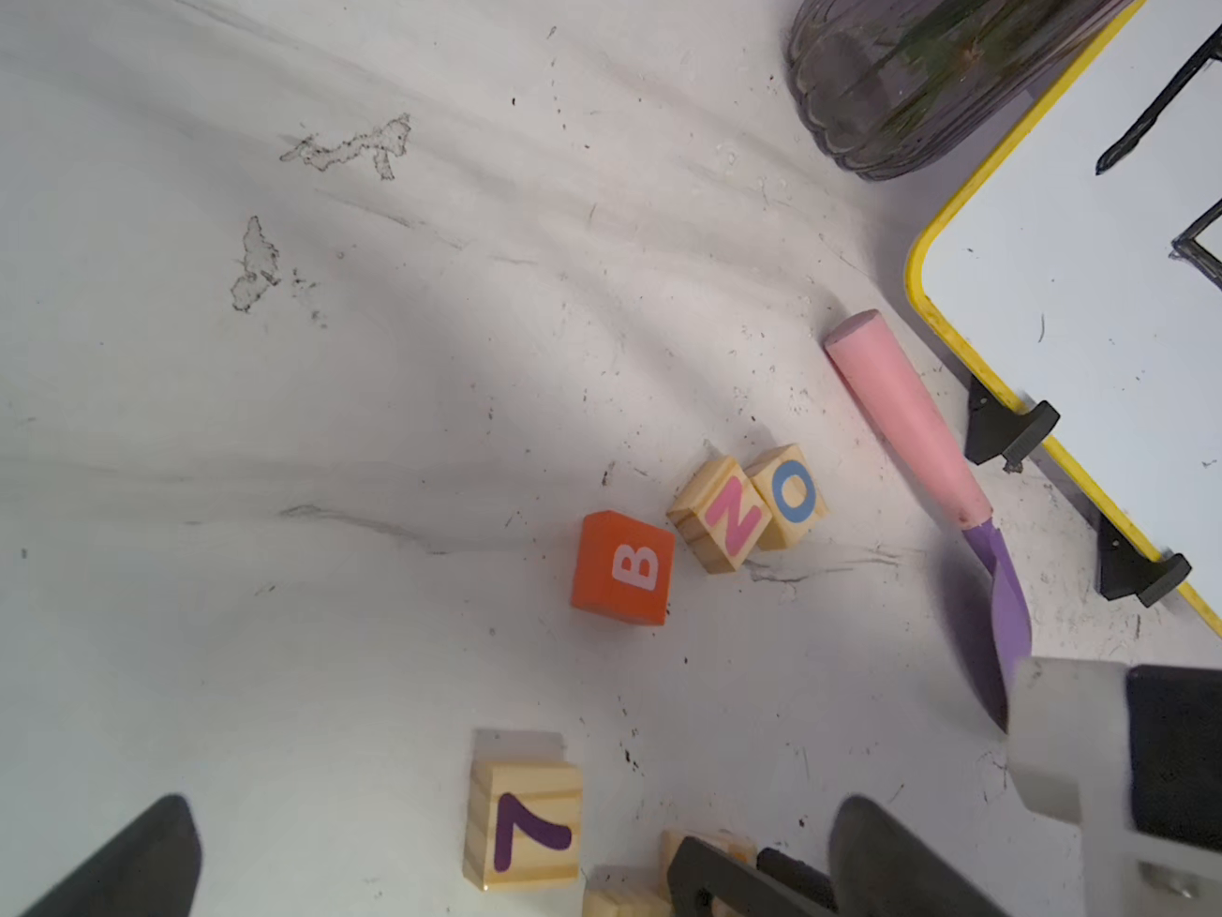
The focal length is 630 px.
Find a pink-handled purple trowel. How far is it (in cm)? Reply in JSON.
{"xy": [866, 353], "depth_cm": 28.0}
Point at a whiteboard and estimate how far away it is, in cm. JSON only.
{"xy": [1197, 290], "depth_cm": 30.7}
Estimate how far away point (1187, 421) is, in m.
0.329
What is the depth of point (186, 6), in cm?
18.8
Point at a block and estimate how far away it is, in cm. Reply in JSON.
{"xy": [622, 556], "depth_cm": 20.6}
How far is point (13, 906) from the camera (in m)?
0.136
